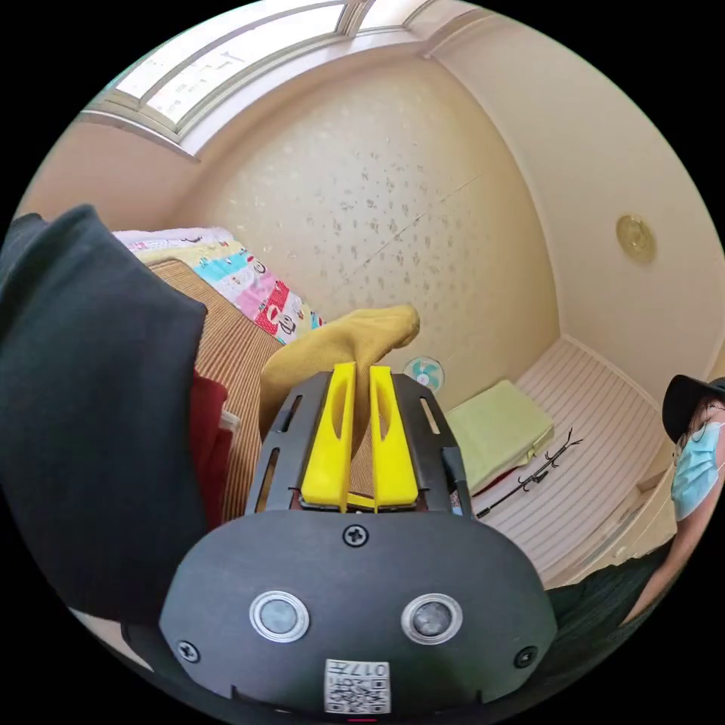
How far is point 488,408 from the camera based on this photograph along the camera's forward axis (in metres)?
2.223

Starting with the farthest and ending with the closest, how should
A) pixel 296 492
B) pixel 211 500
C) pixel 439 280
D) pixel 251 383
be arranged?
pixel 439 280, pixel 251 383, pixel 211 500, pixel 296 492

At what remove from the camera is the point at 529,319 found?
77.31 inches

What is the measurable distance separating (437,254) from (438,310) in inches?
18.38

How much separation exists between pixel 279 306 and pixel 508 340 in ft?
7.526

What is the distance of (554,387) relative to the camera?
2110 mm

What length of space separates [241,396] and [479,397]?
2.549 m

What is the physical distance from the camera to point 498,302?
69.48 inches

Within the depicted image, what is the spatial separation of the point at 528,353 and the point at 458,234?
1837 millimetres

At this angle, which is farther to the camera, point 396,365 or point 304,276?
point 396,365

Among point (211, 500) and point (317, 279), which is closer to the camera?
point (211, 500)

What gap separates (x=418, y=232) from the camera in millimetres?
1325

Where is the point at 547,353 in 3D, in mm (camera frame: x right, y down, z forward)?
(2590, -230, 2377)

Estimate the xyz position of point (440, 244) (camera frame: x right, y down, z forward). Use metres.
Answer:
(0.572, -0.942, 1.396)

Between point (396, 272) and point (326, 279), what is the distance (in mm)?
510

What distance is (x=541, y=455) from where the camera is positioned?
178.6 centimetres

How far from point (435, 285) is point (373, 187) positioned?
867 millimetres

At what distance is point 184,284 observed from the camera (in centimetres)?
55.7

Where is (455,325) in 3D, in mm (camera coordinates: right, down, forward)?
(827, -394, 1822)

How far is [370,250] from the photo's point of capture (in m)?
1.353

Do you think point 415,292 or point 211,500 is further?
point 415,292

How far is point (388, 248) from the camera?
1.368 m

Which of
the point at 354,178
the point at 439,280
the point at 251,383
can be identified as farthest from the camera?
the point at 439,280
